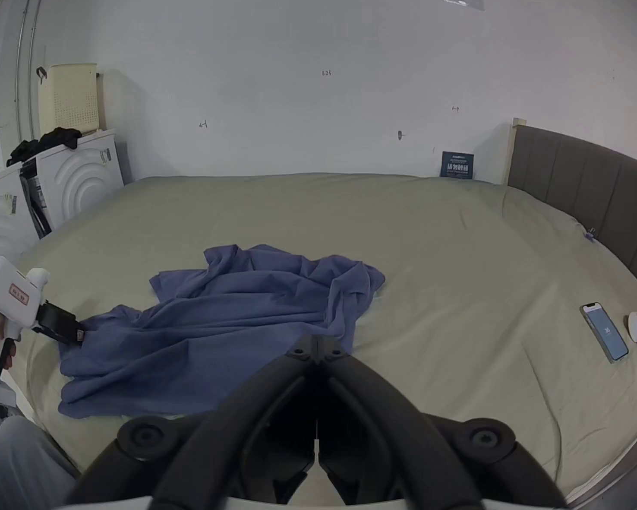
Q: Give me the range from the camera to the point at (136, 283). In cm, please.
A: About 39.9 cm
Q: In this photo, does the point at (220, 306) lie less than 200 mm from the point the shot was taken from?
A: No
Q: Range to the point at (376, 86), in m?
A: About 0.885 m
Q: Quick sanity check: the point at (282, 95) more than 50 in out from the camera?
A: No
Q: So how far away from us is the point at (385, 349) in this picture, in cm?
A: About 29.9 cm
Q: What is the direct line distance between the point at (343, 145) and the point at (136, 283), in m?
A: About 0.983 m
